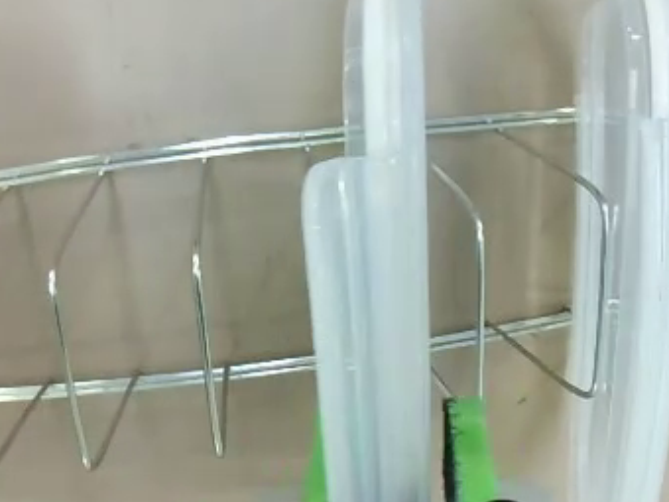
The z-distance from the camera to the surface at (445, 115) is 10.7 in.
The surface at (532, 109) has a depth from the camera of 10.8 in.
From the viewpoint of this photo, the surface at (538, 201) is 11.2 in away.
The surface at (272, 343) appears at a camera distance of 11.2 in.
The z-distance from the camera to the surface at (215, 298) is 10.9 in.
